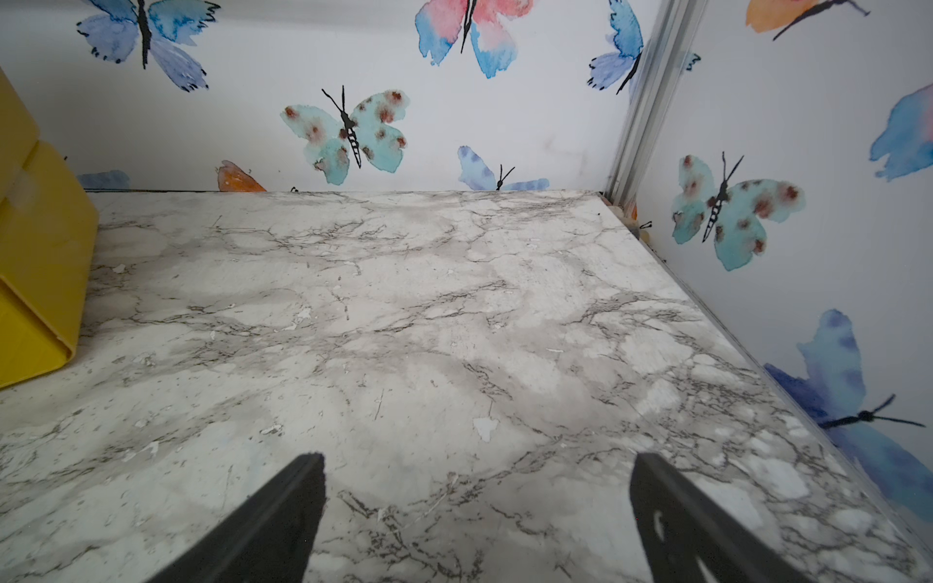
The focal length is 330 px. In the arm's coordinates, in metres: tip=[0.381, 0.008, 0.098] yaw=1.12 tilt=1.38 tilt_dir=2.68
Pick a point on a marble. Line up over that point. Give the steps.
Marble: at (468, 343)
Going straight down, the gripper lands at: (457, 572)
Gap right in the picture: about 0.003 m
Gap up in the picture: about 0.127 m
Picture right, in the arm's axes = (cos(yaw), sin(yaw)) = (cos(1.12), sin(1.12)) = (0.436, 0.900)
Picture up, in the arm's axes = (-sin(yaw), cos(yaw)) = (-0.900, 0.436)
Move = gap right * picture right + gap up * picture up = 0.003 * (0.436, 0.900) + 0.127 * (-0.900, 0.436) = (-0.113, 0.058) m
New position = tip + move = (0.381, 0.008) + (-0.113, 0.058) = (0.268, 0.066) m
Distance to move = sqrt((-0.113)^2 + 0.058^2) = 0.127 m
Lined up before moving (within 0.02 m)? 0.127 >= 0.02, so no
